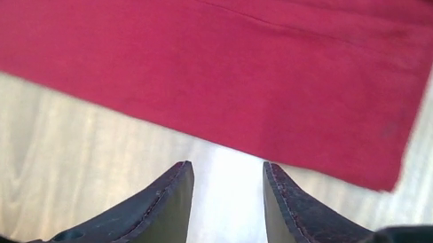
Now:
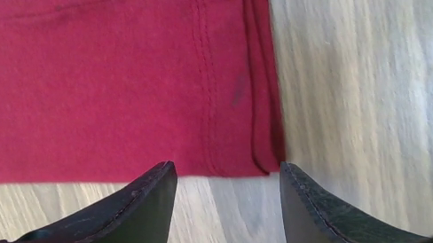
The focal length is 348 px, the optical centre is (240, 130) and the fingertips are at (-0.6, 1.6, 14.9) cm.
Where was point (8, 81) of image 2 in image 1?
[208, 52]
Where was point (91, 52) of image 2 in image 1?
[288, 61]
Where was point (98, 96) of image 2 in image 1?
[276, 92]
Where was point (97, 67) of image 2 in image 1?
[286, 73]
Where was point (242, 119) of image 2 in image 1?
[385, 148]
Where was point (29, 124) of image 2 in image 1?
[208, 89]
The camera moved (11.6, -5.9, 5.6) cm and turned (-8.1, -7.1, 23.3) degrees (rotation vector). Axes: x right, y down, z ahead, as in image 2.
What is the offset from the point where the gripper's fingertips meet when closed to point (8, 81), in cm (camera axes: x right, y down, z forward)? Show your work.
In image 1: (208, 52)
Lens distortion: small
Corrected for the turn = (208, 52) rotated by (8.1, 7.1, -23.3) degrees = (211, 12)
Parallax in x = 211 - 8 = 203 px
Pixels from centre = 211 - 240 = -29 px
Depth = (focal length · move right - pixels from centre · move ahead) / parallax = (348 · 11.6 - (-29) · 5.6) / 203 = (4036.8 - (-162.4)) / 203 = 4199.2 / 203 = 20.7 cm
Right of the camera ≈ -14.0 cm
Down from the camera ≈ -3.0 cm
From the fingertips = (right, down, depth) - fingertips = (-14.0, -3.0, 20.7) - (-0.6, 1.6, 14.9) = (-13.4, -4.6, 5.8) cm
Between the fingers? no
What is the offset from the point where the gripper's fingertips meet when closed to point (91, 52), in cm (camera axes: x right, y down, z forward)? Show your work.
In image 1: (288, 61)
Lens distortion: small
Corrected for the turn = (288, 61) rotated by (8.1, 7.1, -23.3) degrees = (291, -16)
Parallax in x = 291 - 91 = 200 px
Pixels from centre = 291 - 240 = 51 px
Depth = (focal length · move right - pixels from centre · move ahead) / parallax = (348 · 11.6 - 51 · 5.6) / 200 = (4036.8 - 285.6) / 200 = 3751.2 / 200 = 18.8 cm
Right of the camera = (x - centre x) · depth / focal length = (91 - 240) · 18.8 / 348 = -8.0 cm
Down from the camera = (y - centre y) · depth / focal length = (52 - 130) · 18.8 / 348 = -4.2 cm
From the fingertips = (right, down, depth) - fingertips = (-8.0, -4.2, 18.8) - (-0.6, 1.6, 14.9) = (-7.4, -5.8, 3.9) cm
Between the fingers? no
